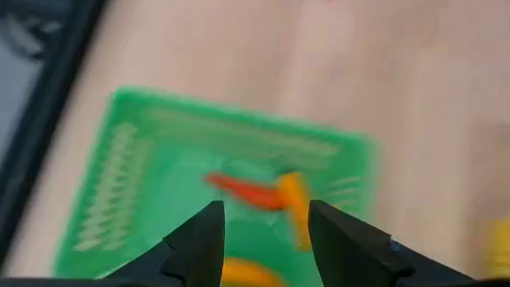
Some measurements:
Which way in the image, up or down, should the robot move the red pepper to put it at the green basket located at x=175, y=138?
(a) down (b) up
b
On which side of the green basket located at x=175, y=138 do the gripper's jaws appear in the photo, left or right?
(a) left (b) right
b
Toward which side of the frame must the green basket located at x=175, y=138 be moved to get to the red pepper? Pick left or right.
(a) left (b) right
b
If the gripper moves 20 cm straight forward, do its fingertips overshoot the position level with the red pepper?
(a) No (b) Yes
b
